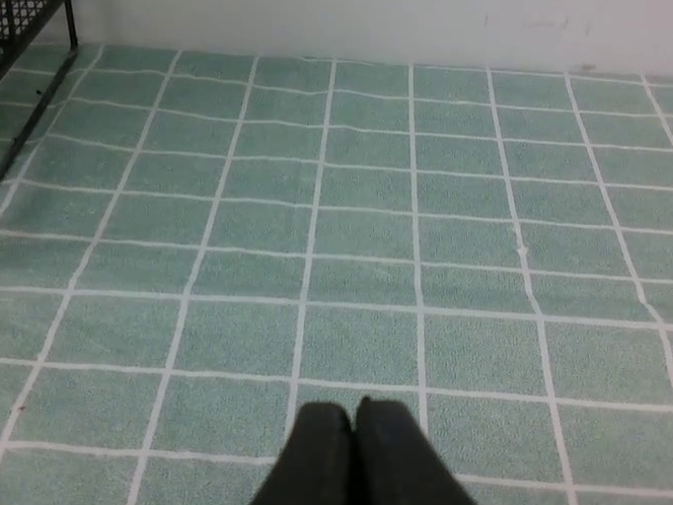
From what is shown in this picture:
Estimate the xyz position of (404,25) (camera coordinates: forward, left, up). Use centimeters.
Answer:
(56.0, -4.2, 13.9)

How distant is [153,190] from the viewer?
0.45 m

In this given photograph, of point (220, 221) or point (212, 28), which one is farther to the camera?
point (212, 28)

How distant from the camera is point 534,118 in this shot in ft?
1.72

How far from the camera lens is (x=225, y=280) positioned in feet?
1.28

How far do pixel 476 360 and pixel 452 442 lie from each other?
4.4cm

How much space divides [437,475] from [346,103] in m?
0.45

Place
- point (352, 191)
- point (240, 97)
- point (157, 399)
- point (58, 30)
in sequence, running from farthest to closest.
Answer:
1. point (58, 30)
2. point (240, 97)
3. point (352, 191)
4. point (157, 399)

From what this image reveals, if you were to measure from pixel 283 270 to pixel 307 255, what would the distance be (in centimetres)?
1.6

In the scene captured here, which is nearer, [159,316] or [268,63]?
[159,316]

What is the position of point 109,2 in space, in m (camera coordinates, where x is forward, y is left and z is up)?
(0.560, 0.139, 0.153)

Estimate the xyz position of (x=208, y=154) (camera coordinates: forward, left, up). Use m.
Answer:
(0.475, 0.067, 0.051)

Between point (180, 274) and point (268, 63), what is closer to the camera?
point (180, 274)

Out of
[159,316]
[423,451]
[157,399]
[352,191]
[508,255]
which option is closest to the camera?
[423,451]

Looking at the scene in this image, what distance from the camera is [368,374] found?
0.35m

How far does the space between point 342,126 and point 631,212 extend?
0.16m

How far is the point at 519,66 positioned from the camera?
0.57 metres

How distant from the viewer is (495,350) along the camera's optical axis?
363 millimetres

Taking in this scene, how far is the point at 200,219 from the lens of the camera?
0.43 meters

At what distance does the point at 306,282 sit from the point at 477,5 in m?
0.24

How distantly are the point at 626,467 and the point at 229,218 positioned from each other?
0.21 metres

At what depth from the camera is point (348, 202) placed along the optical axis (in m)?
0.45

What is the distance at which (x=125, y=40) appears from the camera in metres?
0.58
